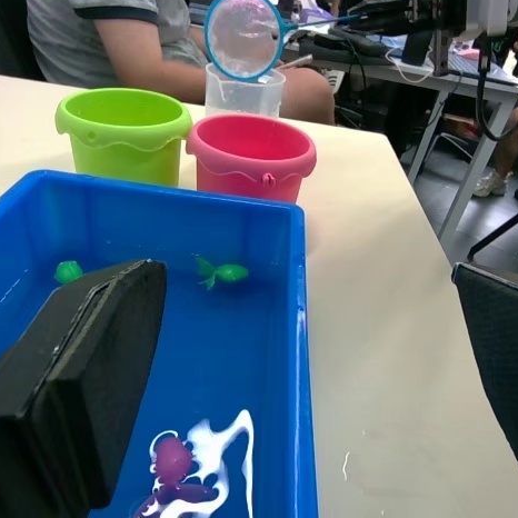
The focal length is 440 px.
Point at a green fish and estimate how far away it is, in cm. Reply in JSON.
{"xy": [228, 272], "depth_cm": 33.3}
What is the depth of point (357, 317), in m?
0.351
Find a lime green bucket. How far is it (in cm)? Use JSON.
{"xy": [125, 131], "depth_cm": 37.4}
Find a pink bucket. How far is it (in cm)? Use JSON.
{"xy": [246, 146], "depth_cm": 46.2}
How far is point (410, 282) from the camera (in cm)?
40.7
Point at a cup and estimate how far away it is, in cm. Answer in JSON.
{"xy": [228, 95], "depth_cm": 53.6}
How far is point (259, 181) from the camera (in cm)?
37.3
